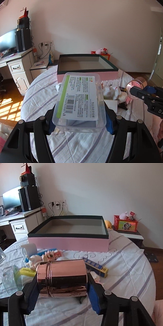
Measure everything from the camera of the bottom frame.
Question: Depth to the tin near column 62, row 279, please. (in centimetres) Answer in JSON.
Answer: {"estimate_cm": 8.7}

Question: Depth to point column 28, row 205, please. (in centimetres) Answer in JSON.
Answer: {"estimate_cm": 109.4}

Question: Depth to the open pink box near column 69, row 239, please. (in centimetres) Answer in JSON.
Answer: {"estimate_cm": 28.8}

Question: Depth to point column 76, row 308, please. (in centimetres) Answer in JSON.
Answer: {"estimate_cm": 14.4}

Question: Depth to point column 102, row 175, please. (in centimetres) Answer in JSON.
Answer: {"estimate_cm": 107.5}

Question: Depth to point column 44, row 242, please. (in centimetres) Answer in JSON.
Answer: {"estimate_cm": 30.5}

